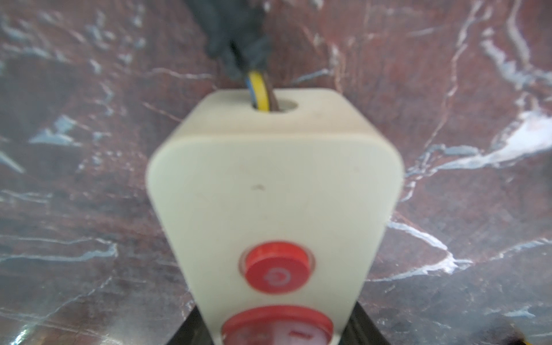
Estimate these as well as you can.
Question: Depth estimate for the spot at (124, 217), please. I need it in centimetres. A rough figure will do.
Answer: 7cm

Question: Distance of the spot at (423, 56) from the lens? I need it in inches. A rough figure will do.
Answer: 2in

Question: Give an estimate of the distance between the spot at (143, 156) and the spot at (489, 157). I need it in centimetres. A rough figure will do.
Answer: 11cm

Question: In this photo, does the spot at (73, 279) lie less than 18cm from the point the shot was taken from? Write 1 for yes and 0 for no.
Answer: 1

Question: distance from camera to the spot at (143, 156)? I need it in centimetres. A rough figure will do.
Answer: 6cm

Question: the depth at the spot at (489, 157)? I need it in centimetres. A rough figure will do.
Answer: 6cm

